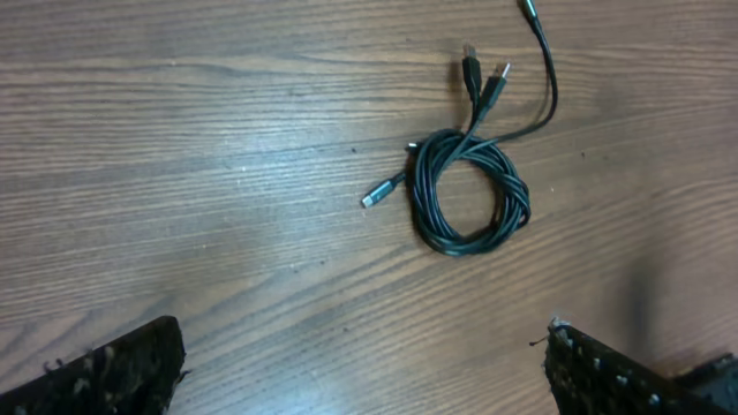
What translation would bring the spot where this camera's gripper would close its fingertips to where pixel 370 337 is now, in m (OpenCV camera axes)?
(0.001, 0.070, 0.205)

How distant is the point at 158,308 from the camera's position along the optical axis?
25.3 centimetres

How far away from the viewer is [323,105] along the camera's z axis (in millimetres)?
297

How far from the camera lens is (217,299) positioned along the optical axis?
0.27 metres

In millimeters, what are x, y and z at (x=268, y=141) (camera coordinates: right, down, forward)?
(-77, -50, 282)

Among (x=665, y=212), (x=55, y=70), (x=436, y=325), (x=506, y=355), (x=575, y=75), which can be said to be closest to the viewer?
(x=55, y=70)

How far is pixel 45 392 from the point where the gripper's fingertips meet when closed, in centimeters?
6.2

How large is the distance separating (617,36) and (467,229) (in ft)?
0.94

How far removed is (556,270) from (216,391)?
1.030 ft

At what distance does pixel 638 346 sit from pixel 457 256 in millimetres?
242

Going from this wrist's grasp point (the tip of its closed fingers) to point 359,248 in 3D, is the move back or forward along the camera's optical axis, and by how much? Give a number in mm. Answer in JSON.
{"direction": "forward", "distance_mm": 205}

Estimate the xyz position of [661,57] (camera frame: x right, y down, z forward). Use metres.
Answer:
(0.335, -0.174, 0.426)

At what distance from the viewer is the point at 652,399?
6.3cm

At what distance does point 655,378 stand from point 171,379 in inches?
4.05

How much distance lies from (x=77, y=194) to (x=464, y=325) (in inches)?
12.08

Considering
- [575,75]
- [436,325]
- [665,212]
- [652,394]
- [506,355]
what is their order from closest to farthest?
[652,394] < [436,325] < [506,355] < [575,75] < [665,212]

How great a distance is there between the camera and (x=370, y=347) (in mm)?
299

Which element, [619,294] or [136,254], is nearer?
[136,254]

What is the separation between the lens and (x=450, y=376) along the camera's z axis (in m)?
0.32

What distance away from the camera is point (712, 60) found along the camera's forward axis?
17.87 inches

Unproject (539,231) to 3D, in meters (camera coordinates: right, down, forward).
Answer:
(0.162, 0.022, 0.358)

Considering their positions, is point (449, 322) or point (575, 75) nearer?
point (449, 322)

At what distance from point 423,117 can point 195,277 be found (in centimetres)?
22.0

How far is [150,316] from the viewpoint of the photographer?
9.89 inches

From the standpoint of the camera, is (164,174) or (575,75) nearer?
(164,174)

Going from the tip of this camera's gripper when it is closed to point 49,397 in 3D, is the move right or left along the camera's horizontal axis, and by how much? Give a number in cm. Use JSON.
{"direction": "left", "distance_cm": 4.8}

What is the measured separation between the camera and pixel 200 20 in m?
0.27
